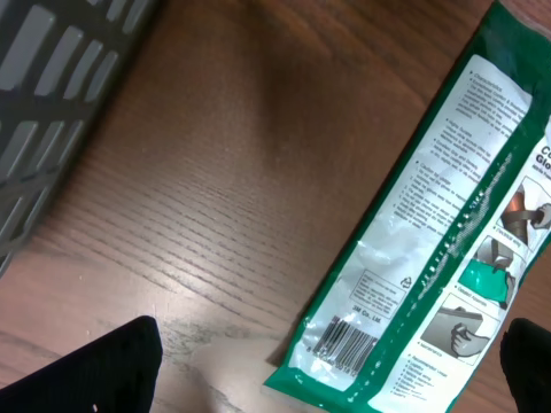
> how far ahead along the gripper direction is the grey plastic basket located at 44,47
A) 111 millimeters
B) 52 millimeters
B) 52 millimeters
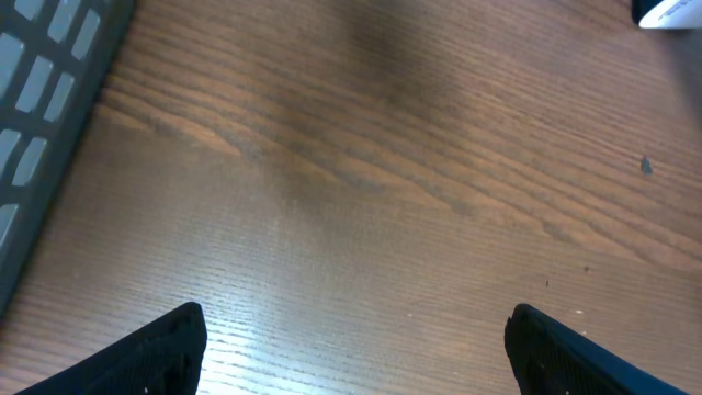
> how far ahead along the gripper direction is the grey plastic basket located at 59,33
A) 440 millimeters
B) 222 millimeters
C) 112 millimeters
C) 112 millimeters
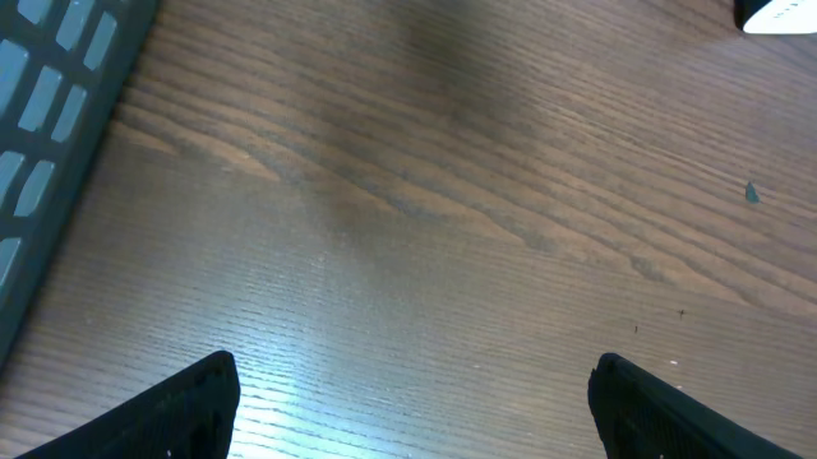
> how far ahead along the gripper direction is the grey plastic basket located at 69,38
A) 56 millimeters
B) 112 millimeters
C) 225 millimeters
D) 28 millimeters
B) 112 millimeters
